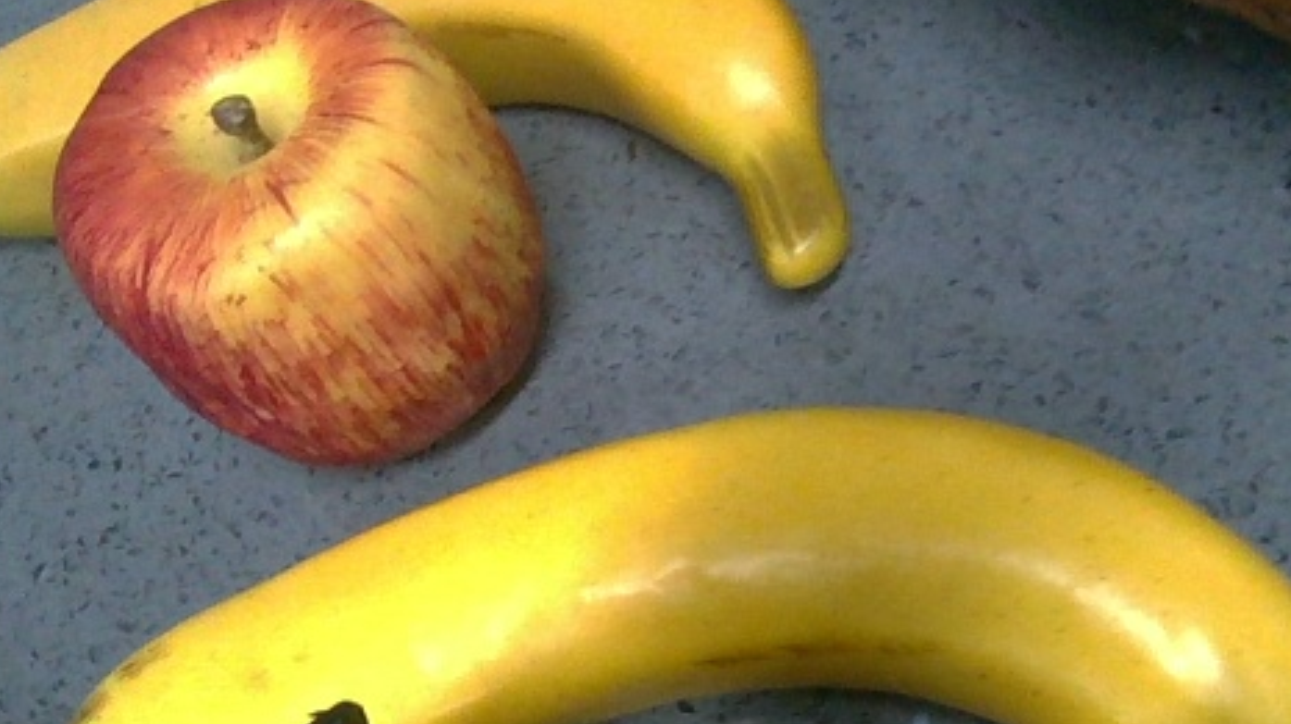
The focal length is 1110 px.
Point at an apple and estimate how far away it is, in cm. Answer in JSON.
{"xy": [295, 220], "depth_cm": 15.0}
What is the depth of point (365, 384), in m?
0.167
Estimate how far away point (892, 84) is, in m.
0.222
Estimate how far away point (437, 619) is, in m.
0.151
